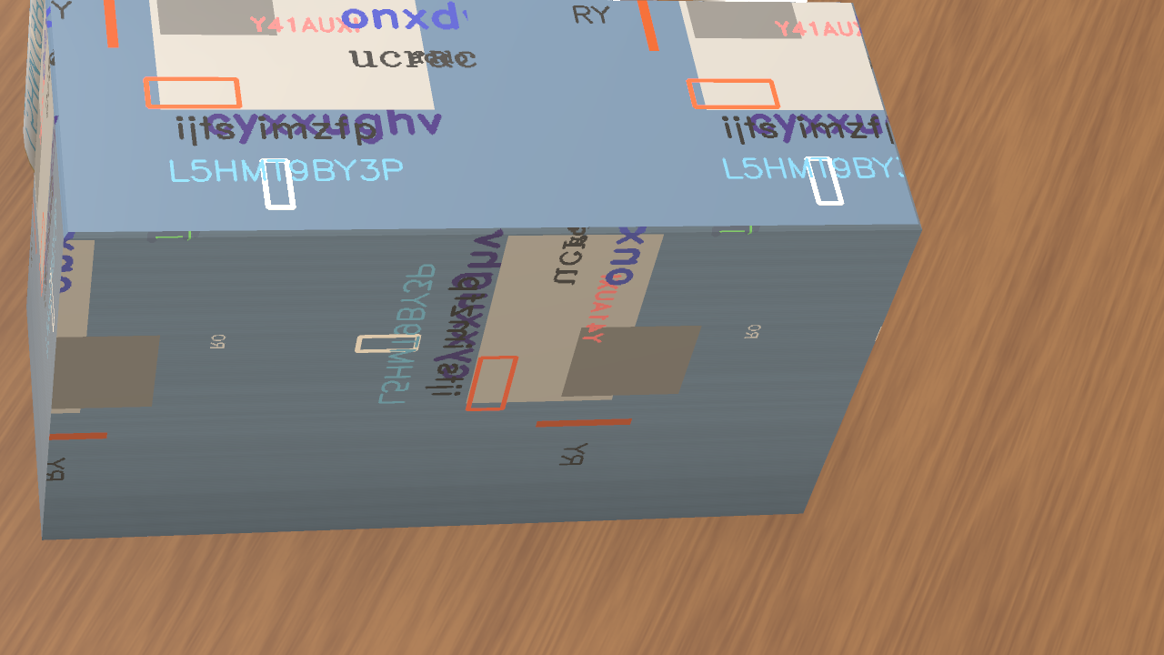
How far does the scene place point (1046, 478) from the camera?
25.57 inches

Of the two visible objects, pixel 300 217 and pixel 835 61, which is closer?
pixel 300 217

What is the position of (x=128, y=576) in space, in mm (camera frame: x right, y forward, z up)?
(-91, 590, -50)

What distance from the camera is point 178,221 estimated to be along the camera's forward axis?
0.524 metres

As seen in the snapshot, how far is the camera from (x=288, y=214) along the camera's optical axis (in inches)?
20.86

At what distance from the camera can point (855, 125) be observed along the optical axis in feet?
1.871

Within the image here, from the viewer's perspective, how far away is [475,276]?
1.791 ft

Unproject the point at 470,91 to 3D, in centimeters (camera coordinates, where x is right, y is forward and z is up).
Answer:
(-2.1, 55.7, 4.5)

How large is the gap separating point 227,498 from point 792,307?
4.73 inches

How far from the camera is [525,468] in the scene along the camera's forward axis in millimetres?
599

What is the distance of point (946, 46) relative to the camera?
730mm

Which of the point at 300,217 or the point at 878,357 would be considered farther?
the point at 878,357

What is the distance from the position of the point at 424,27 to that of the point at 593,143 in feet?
0.136

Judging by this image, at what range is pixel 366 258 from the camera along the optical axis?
536 mm

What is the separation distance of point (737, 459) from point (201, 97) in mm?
141

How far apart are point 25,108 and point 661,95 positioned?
156mm

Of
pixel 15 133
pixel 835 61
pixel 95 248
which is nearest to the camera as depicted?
pixel 95 248

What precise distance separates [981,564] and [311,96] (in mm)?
185

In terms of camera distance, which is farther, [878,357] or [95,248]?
[878,357]

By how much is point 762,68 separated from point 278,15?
9.5 cm

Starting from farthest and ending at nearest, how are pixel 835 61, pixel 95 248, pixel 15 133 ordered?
pixel 15 133 → pixel 835 61 → pixel 95 248

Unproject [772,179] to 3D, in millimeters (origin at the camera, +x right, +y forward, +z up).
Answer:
(36, 557, 28)

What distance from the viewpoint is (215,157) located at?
0.535 m
